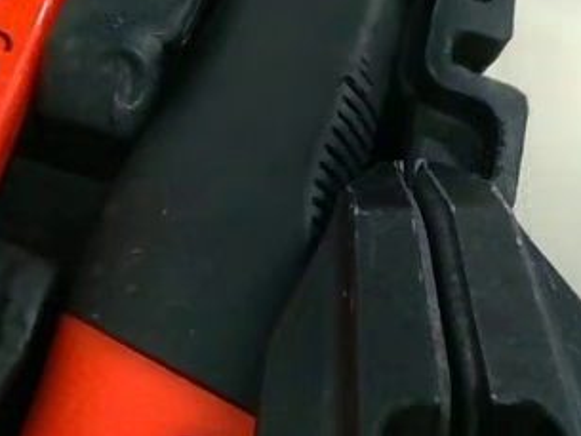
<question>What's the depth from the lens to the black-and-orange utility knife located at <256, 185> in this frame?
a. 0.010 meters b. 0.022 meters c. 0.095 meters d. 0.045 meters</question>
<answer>c</answer>
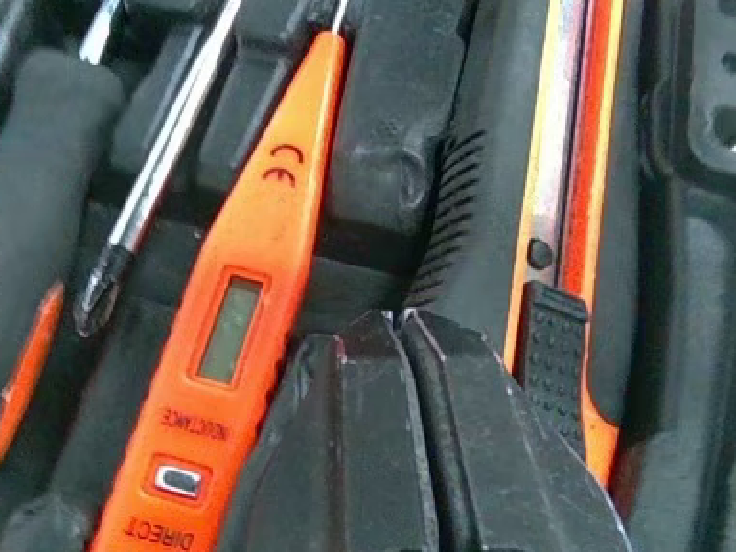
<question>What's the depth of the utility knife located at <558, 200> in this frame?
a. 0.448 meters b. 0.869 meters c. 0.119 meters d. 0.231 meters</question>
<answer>c</answer>
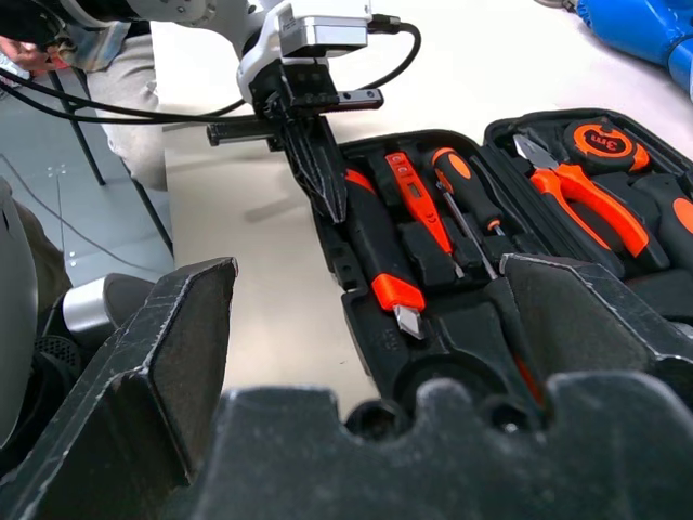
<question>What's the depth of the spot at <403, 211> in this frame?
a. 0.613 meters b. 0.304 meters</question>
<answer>b</answer>
